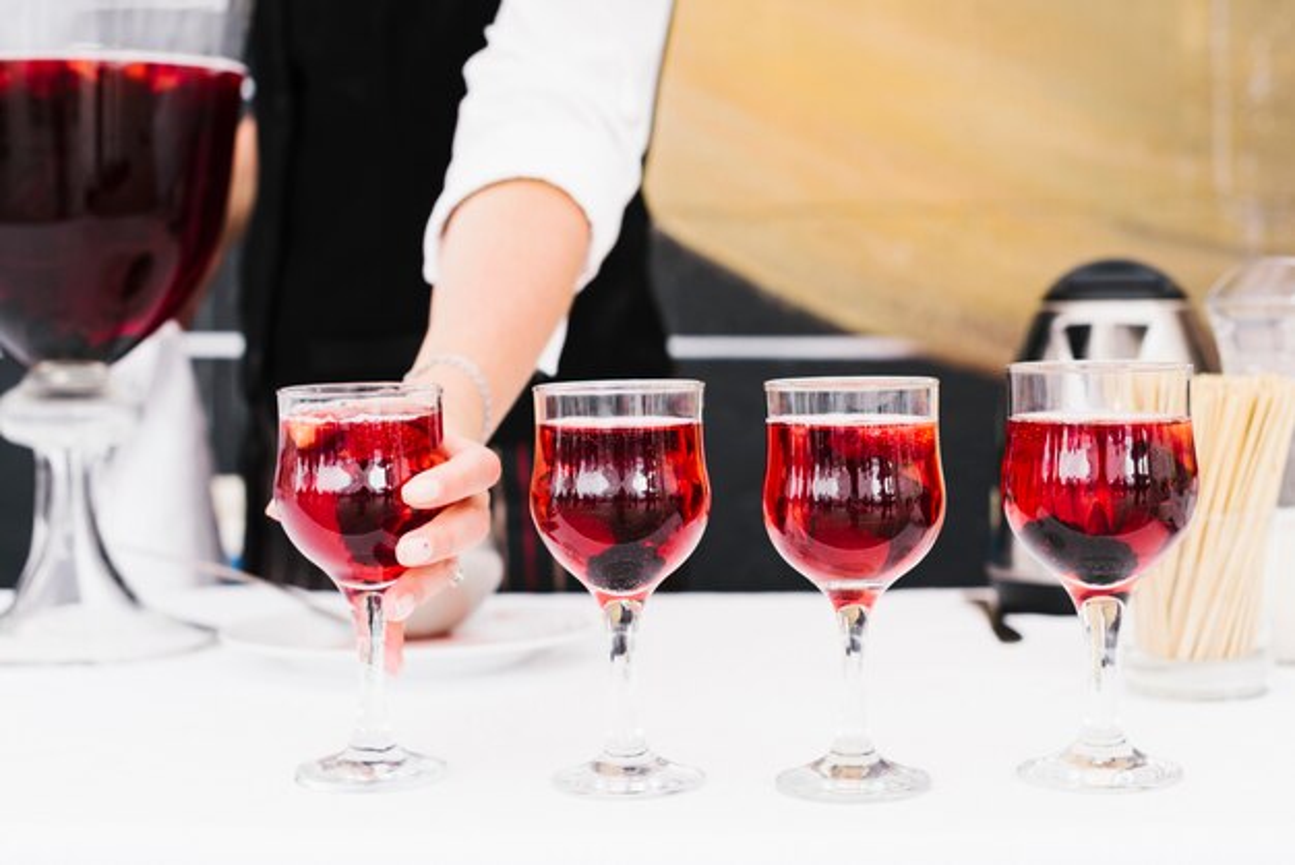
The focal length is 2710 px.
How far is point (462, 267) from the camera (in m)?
1.535
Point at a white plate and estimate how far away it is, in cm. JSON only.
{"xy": [435, 654], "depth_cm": 123.9}
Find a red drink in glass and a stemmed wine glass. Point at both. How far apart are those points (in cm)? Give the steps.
Red drink in glass: pixel (1099, 495), depth: about 105.8 cm
Stemmed wine glass: pixel (1097, 524), depth: about 105.7 cm
Difference in the image plane: about 1.1 cm
Depth difference = 105.8 - 105.7 = 0.1 cm
Total distance = sqrt(difference in the image plane^2 + depth difference^2) = sqrt(1.1^2 + 0.1^2) = 1.1 cm
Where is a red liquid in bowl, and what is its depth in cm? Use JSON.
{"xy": [853, 499], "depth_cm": 104.8}
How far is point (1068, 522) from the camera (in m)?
1.061
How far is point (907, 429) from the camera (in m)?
1.054
